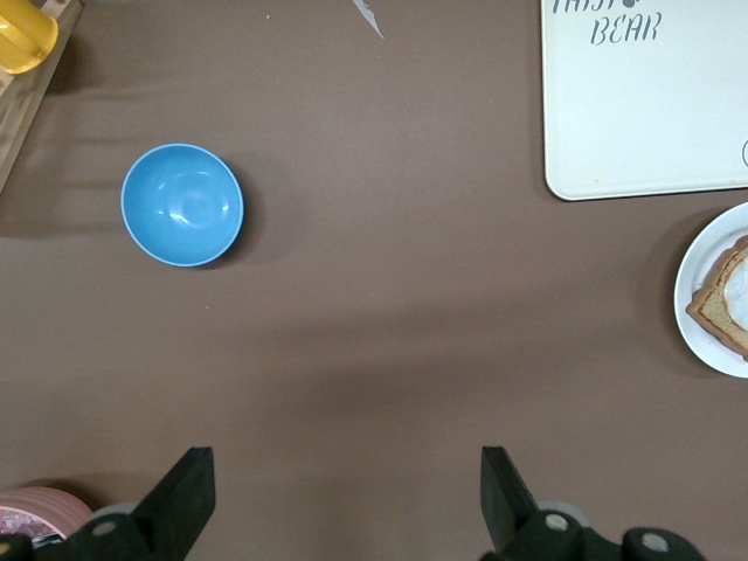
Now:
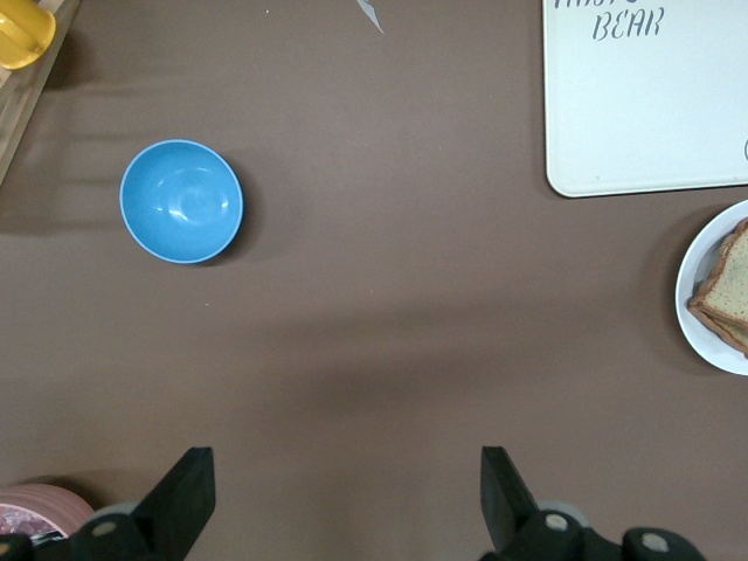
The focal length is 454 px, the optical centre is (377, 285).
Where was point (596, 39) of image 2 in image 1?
[594, 43]
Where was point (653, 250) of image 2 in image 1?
[652, 253]
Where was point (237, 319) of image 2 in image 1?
[238, 322]
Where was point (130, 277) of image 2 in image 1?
[131, 280]
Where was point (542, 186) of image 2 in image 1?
[541, 189]
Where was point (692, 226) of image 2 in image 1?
[690, 229]
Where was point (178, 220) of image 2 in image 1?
[179, 223]
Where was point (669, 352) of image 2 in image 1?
[668, 354]
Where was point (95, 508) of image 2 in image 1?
[94, 510]
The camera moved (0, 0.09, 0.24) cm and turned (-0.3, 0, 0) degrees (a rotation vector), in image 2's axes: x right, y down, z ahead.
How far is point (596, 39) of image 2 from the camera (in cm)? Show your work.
Match in image 1: (594, 43)
Lens distortion: small
Corrected for the turn = (594, 43) rotated by (0.3, 0, 0) degrees = (595, 40)
Parallax in x = 595 − 596 = -1 px, too small to triangulate
Depth ≈ 52.3 cm
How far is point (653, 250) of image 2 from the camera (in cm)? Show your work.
Match in image 1: (652, 253)
Lens distortion: small
Corrected for the turn = (652, 253) rotated by (0.3, 0, 0) degrees = (652, 251)
Parallax in x = 652 − 653 = -1 px, too small to triangulate
Depth ≈ 55.8 cm
